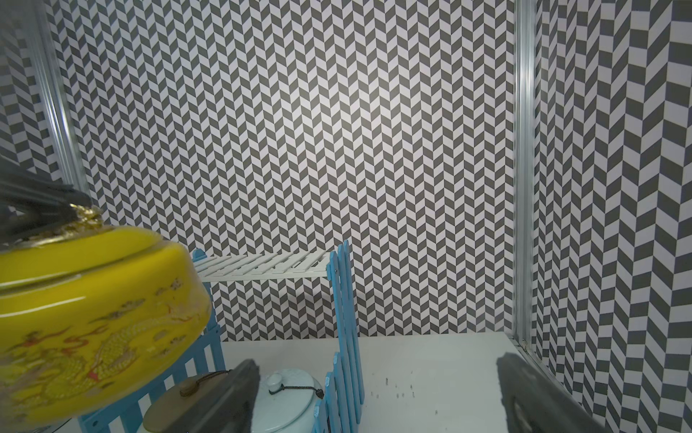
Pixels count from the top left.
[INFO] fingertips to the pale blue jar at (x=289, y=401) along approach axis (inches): 4.6
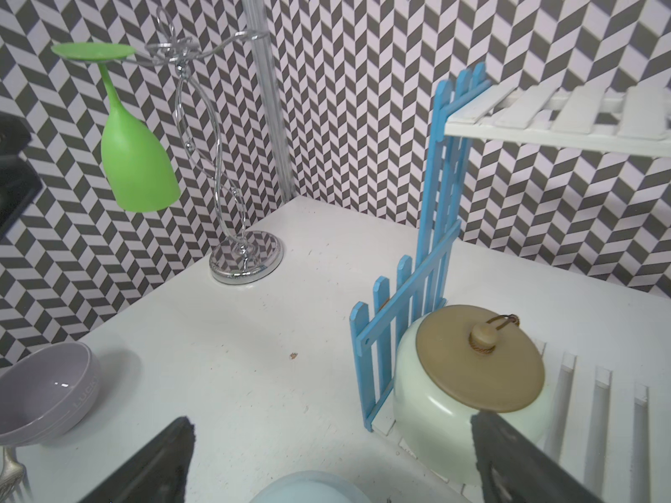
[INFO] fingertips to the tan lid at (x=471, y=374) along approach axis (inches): 4.2
